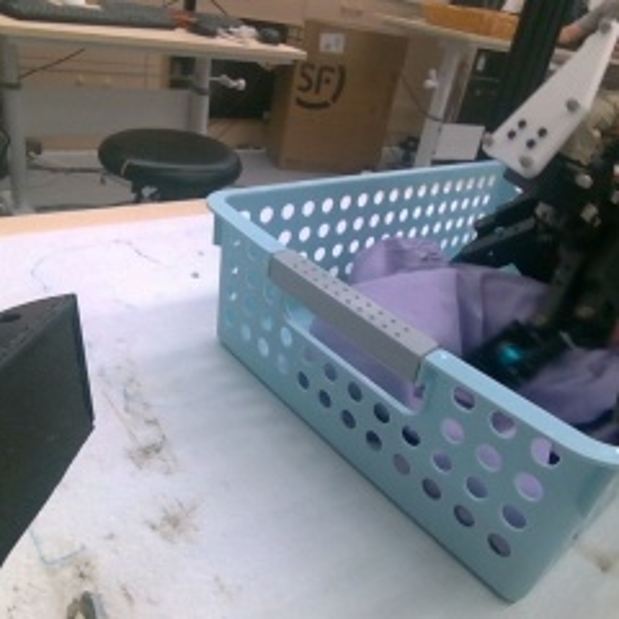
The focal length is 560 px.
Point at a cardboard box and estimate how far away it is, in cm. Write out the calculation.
Pixel: (341, 96)
Endpoints: (277, 90), (392, 112)
Apparent size = √((392 - 277)² + (112 - 90)²) = 117 px
Actual size ≈ 56.3 cm
Distance from the camera = focal length × actual size / apparent size = 560 × 56.3 / 117 = 269.5 cm
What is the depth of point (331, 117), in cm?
264.8
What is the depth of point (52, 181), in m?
2.113
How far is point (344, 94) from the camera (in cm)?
260.7
